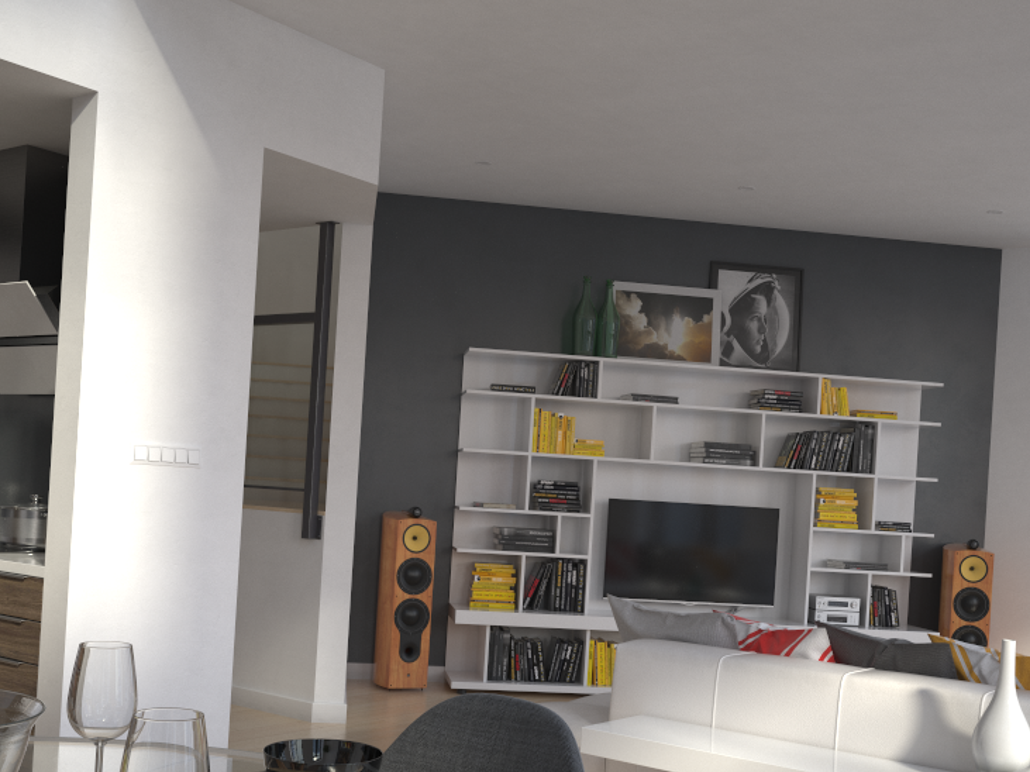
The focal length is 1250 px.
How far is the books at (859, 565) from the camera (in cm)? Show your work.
Edges: (822, 563), (888, 567)
Real size ≈ 41.8 cm
Apparent size = sqrt((888 - 822)^2 + (567 - 563)^2) = 66 px
Distance from the camera = focal length * real size / apparent size = 1250 * 41.8 / 66 = 791.7 cm
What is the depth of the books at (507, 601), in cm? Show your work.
Edges: (470, 599), (515, 599)
Real size ≈ 27.7 cm
Apparent size = 515 - 470 = 45 px
Distance from the camera = focal length * real size / apparent size = 1250 * 27.7 / 45 = 769.4 cm
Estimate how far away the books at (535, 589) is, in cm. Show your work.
Edges: (542, 562), (531, 610)
Real size ≈ 30.8 cm
Apparent size = sqrt((542 - 531)^2 + (610 - 562)^2) = 49 px
Distance from the camera = focal length * real size / apparent size = 1250 * 30.8 / 49 = 785.7 cm
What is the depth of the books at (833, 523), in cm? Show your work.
Edges: (814, 523), (858, 525)
Real size ≈ 27.7 cm
Apparent size = sqrt((858 - 814)^2 + (525 - 523)^2) = 44 px
Distance from the camera = focal length * real size / apparent size = 1250 * 27.7 / 44 = 786.9 cm
